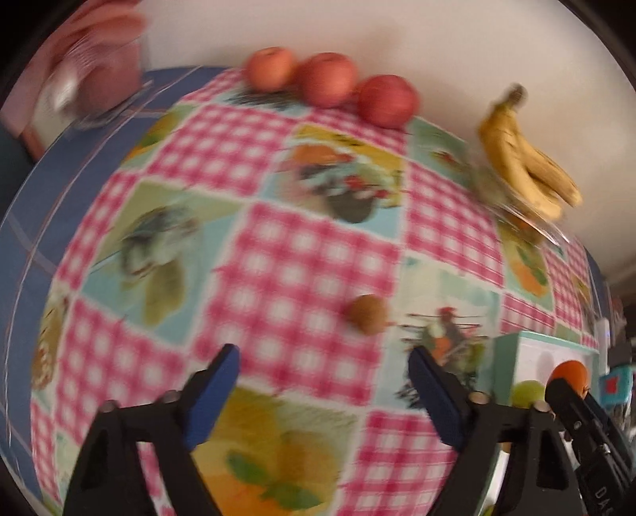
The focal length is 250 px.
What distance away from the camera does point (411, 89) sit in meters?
0.207

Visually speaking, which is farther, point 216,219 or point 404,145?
point 404,145

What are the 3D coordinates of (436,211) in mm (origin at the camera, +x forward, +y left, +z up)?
(208, -108, 65)

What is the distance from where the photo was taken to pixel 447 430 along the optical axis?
0.217ft

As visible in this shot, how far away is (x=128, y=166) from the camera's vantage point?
168 mm

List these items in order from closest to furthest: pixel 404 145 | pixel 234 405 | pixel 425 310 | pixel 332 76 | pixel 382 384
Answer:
pixel 234 405 < pixel 382 384 < pixel 425 310 < pixel 332 76 < pixel 404 145

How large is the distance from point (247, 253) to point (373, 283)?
9.1 cm

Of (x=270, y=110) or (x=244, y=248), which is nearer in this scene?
(x=244, y=248)

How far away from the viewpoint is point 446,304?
0.588 feet

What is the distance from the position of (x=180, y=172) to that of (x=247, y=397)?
0.189 m

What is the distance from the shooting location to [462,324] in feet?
0.581

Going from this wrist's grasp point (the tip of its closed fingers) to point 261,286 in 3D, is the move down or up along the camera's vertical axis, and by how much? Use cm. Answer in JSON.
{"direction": "up", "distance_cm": 3.0}

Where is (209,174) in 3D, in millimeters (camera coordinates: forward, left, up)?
(177, 95, 90)

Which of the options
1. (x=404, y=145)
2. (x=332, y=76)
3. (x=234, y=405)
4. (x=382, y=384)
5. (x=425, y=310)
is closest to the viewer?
(x=234, y=405)

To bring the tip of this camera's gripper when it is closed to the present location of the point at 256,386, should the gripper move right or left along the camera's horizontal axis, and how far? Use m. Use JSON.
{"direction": "left", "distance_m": 0.040}

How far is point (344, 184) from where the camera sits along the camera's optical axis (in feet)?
0.643

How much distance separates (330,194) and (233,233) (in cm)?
8.3

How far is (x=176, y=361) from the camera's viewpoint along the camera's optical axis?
13.0cm

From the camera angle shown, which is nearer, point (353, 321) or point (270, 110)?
point (353, 321)

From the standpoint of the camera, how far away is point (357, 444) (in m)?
0.134

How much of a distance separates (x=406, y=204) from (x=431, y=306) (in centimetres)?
9.3

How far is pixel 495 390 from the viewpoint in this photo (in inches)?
6.12

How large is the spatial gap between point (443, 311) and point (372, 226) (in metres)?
0.089

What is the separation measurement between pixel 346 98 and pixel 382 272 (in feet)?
0.704

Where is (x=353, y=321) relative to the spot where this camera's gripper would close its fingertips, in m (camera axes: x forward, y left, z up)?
(0.019, -0.020, 0.009)

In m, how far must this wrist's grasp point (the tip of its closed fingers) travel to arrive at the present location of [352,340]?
0.035

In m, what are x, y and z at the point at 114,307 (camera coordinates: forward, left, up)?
(0.130, 0.152, -0.021)
